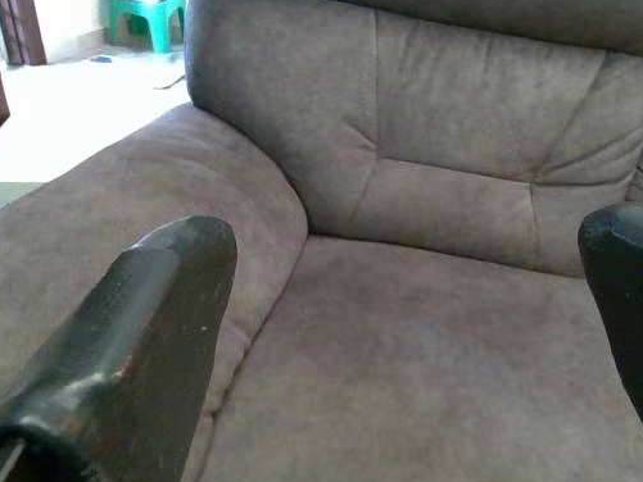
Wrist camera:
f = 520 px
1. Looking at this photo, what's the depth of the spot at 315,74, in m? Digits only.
0.715
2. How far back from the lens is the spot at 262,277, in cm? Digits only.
59.7
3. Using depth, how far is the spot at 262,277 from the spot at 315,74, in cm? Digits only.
30.2
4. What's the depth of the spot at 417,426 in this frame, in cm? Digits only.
47.1
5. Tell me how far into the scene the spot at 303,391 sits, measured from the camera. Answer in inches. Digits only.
19.6
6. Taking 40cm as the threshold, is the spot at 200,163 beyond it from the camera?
Yes
